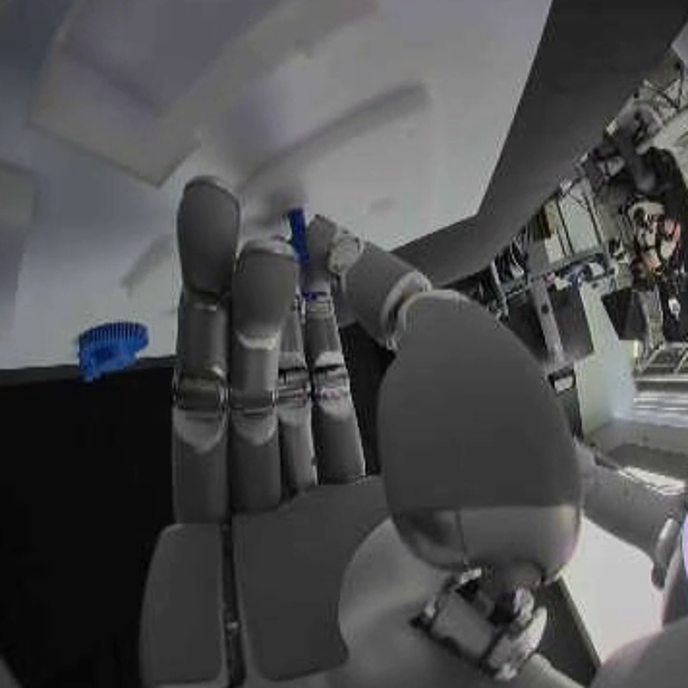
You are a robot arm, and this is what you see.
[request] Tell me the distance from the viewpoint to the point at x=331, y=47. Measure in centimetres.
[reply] Depth: 5.6 cm.
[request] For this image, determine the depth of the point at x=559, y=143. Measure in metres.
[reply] It's roughly 0.130 m from the lens.
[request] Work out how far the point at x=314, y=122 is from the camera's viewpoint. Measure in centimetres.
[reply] Roughly 8.2 cm.
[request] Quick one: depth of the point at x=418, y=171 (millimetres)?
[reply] 129 mm, roughly.
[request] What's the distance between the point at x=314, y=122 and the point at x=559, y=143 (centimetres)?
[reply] Best guess: 18.7 cm.
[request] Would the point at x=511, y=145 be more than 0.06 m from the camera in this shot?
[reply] Yep
